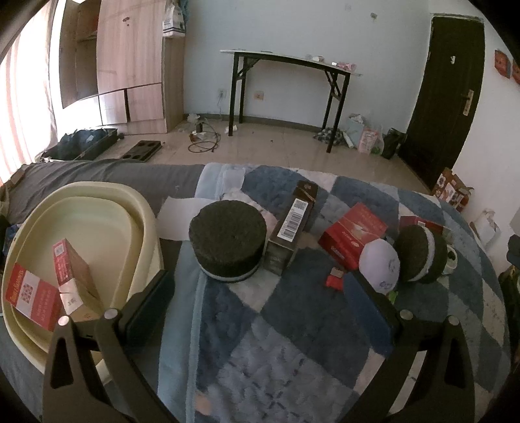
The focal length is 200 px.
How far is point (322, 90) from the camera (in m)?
1.54
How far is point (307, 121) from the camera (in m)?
1.78
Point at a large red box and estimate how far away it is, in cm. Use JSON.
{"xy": [360, 226], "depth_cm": 21.8}
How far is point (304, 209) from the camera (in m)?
0.18
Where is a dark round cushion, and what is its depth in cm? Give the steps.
Location: (228, 232)
Endpoints: (225, 278), (229, 200)
Size in the image = √((229 - 225)² + (278 - 200)²) = 78 px
Real size ≈ 7.1 cm
Distance from the camera = focal length × real size / size in the image = 200 × 7.1 / 78 = 18.2 cm
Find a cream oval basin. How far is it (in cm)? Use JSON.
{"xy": [125, 196], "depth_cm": 21.7}
